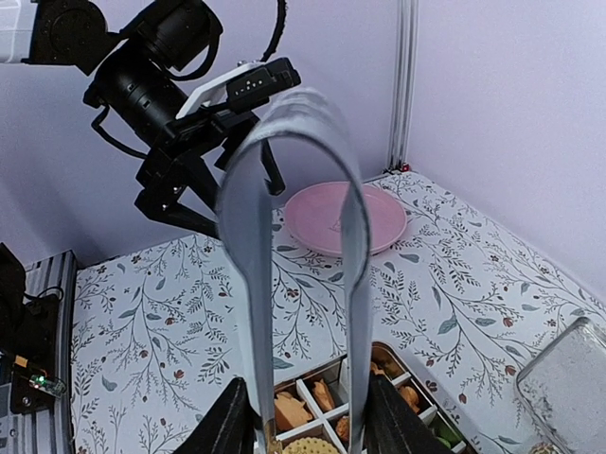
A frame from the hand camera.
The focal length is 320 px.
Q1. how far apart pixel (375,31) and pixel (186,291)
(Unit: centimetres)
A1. Approx. 57.9 cm.

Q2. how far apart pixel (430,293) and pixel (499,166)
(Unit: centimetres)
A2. Approx. 28.8 cm.

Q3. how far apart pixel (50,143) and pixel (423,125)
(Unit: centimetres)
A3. Approx. 71.5 cm.

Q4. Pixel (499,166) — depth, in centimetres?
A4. Approx. 50.4 cm.

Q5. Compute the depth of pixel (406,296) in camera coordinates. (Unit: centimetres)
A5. Approx. 40.2 cm.

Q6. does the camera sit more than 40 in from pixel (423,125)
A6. No.

